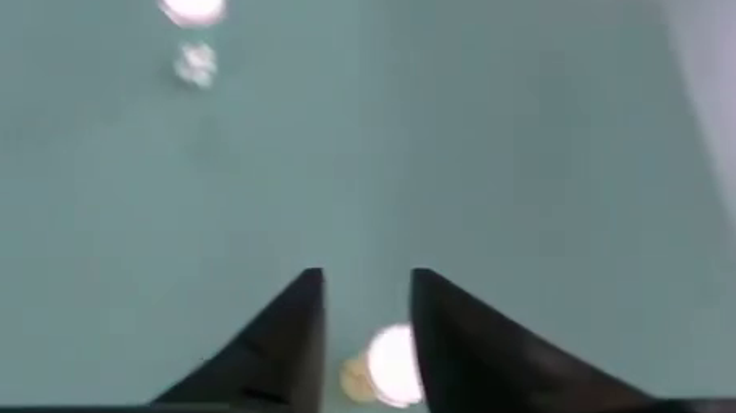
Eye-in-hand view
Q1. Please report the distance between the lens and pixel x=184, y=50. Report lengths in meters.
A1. 0.275

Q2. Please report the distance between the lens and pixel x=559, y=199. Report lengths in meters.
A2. 0.301

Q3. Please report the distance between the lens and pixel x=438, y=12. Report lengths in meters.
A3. 0.331

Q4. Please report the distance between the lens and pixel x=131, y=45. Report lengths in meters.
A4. 0.269

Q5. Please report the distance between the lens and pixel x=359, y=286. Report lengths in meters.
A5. 0.252

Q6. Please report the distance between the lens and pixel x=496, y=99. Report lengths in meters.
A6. 0.316

